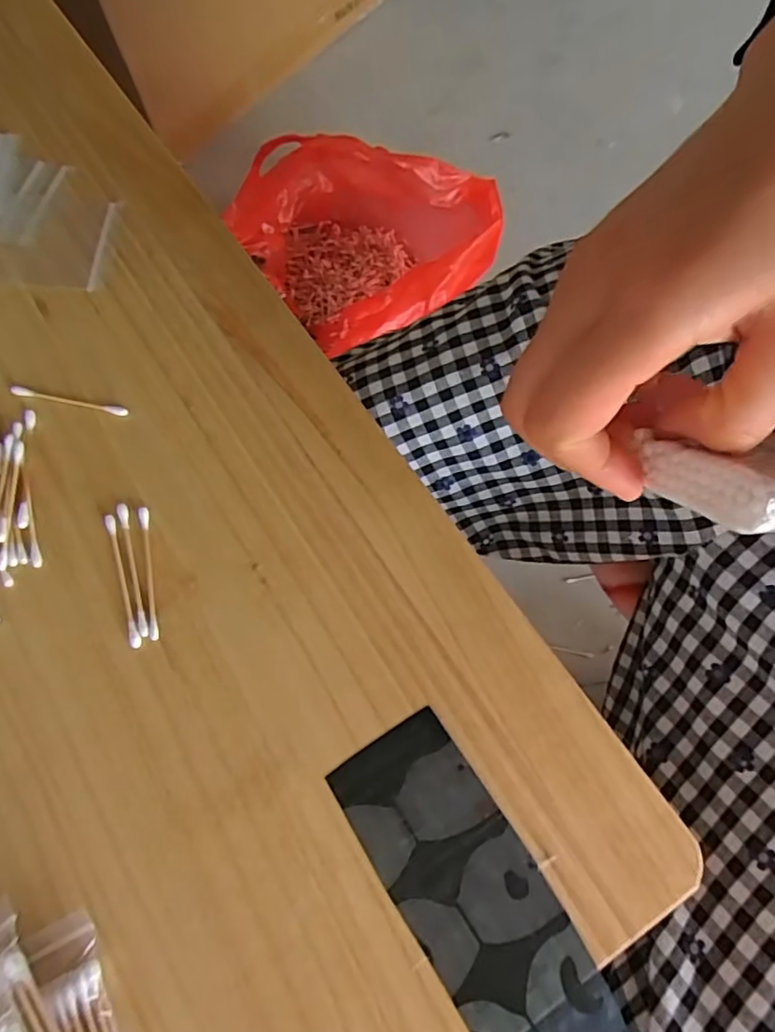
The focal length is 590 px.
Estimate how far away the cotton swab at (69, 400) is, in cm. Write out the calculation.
Opposite edges: (9, 390), (129, 414)
Real span ≈ 7.1 cm
Span in pixels = √((129 - 9)² + (414 - 390)²) = 122 px
Depth = focal length · real span / span in pixels = 590 · 7.1 / 122 = 34.3 cm
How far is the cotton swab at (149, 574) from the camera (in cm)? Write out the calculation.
Opposite edges: (142, 506), (154, 641)
Real span ≈ 7.1 cm
Span in pixels = √((154 - 142)² + (641 - 506)²) = 136 px
Depth = focal length · real span / span in pixels = 590 · 7.1 / 136 = 30.8 cm
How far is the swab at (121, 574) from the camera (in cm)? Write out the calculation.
Opposite edges: (108, 514), (137, 650)
Real span ≈ 7.2 cm
Span in pixels = √((137 - 108)² + (650 - 514)²) = 139 px
Depth = focal length · real span / span in pixels = 590 · 7.2 / 139 = 30.6 cm
